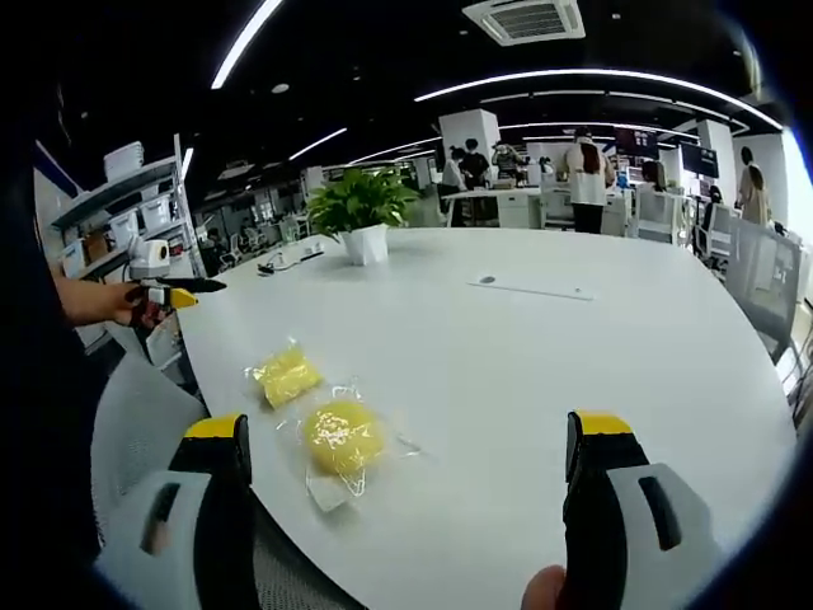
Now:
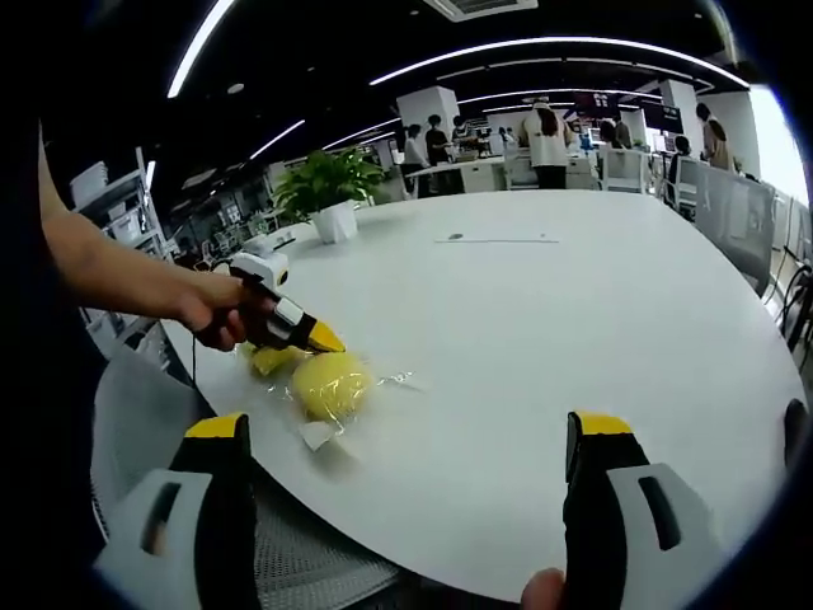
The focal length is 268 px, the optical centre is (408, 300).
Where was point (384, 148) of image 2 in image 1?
[423, 165]
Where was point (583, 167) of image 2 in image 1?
[619, 206]
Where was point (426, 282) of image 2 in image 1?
[452, 331]
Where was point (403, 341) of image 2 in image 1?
[421, 398]
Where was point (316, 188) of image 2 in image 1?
[350, 208]
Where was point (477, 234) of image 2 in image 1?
[510, 280]
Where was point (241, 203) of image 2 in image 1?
[276, 202]
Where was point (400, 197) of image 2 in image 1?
[434, 218]
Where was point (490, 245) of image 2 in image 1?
[523, 296]
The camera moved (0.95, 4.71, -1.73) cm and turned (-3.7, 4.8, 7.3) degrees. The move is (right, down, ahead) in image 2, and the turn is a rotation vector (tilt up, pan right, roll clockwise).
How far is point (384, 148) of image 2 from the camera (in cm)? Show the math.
In image 1: (423, 165)
Lens distortion: too large to triangulate
Estimated depth ≈ 556.4 cm
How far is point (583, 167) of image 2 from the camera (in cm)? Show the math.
In image 1: (619, 206)
Lens distortion: too large to triangulate
Estimated depth ≈ 214.2 cm
